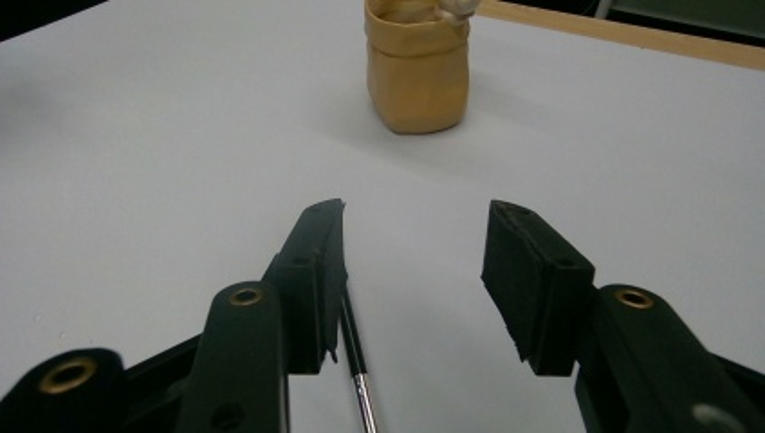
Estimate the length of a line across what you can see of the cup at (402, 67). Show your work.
True size ≈ 6.9 cm
Endpoints: (367, 67), (468, 67)
Apparent size = 468 - 367 = 101 px
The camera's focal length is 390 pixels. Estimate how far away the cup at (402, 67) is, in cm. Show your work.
Distance = focal length · true size / apparent size = 390 · 6.9 / 101 = 26.6 cm
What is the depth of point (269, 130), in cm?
30.1
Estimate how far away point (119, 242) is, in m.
0.236
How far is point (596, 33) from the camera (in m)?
0.415
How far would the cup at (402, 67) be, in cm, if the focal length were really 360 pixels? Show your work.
Distance = focal length · true size / apparent size = 360 · 6.9 / 101 = 24.6 cm
